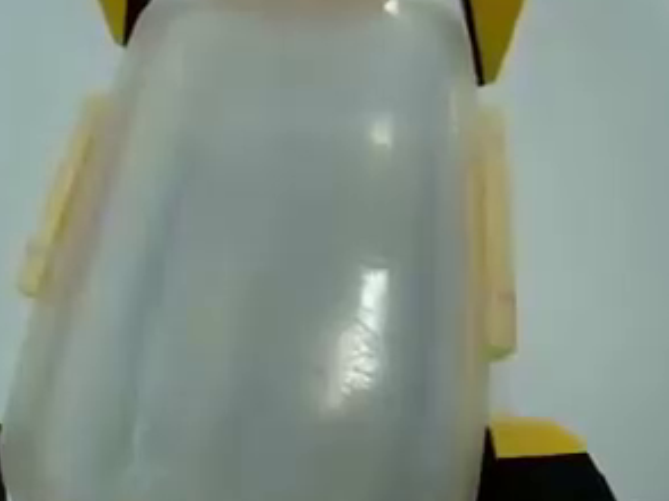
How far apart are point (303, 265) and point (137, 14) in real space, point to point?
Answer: 109 millimeters
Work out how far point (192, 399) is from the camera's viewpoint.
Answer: 161 millimeters
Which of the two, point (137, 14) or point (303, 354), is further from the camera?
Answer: point (303, 354)
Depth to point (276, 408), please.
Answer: 161 millimeters
